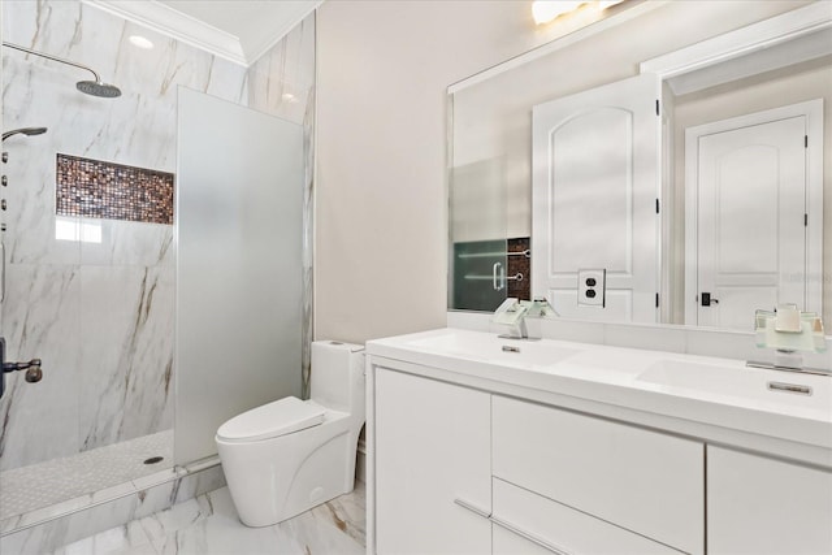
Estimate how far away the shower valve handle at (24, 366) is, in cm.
143.2
